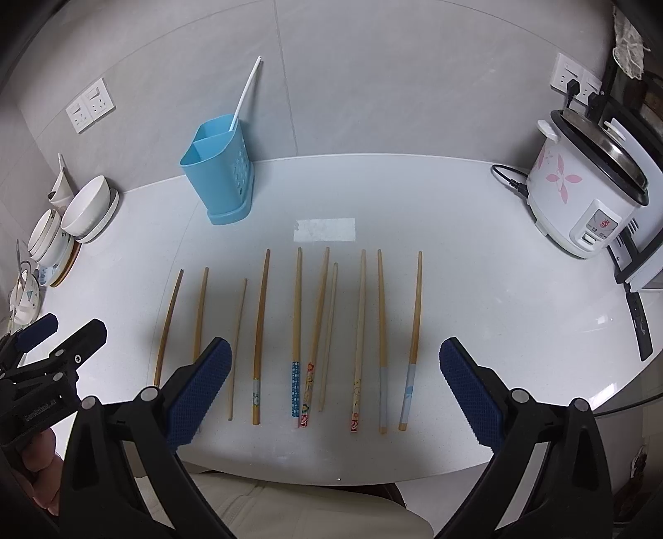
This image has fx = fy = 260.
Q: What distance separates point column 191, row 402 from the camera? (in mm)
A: The depth is 67 mm.
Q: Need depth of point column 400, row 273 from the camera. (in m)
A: Close to 0.341 m.
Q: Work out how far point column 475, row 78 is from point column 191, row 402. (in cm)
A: The distance is about 54.5 cm.
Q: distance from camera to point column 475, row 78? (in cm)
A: Somewhere near 31.1 cm.
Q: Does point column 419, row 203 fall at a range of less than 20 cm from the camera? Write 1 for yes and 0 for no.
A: 0
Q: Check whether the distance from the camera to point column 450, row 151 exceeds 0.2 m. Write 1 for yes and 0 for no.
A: 1
